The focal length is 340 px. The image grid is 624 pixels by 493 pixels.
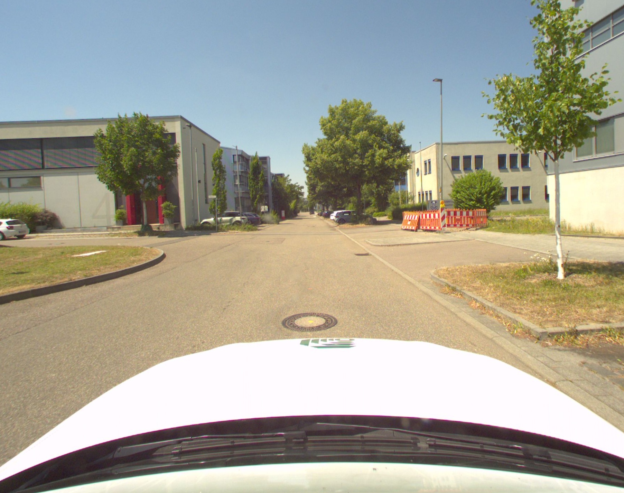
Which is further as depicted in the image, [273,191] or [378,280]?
[273,191]

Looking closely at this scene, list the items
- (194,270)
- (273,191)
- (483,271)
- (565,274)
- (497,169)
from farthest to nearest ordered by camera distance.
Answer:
(273,191) > (497,169) > (194,270) > (483,271) > (565,274)

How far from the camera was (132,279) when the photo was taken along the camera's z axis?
8348mm

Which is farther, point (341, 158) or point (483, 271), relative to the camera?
point (341, 158)

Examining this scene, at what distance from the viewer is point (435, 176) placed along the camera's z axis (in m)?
34.3

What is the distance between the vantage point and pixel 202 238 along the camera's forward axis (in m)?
21.7

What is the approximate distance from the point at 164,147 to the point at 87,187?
927cm

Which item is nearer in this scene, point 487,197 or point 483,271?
point 483,271

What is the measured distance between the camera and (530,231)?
1493cm

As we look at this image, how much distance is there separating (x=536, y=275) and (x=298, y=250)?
8.99 metres

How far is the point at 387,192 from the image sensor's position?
39469 millimetres

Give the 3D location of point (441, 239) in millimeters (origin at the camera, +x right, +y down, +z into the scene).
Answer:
(5599, -316, 14306)

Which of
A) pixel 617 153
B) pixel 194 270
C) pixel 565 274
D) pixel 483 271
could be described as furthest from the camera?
pixel 617 153

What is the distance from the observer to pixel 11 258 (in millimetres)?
10958

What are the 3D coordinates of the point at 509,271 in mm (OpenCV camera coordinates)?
(4022, 497, 6766)

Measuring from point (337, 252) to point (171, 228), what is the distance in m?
19.5

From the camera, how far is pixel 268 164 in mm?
63049

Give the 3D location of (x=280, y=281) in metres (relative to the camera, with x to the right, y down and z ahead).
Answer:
(-0.71, 0.76, 7.76)

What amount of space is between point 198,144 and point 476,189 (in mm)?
25449

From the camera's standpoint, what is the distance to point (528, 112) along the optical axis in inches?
213

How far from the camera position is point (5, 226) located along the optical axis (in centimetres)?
2357

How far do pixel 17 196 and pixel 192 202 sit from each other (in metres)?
14.0

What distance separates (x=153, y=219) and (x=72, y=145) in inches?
356
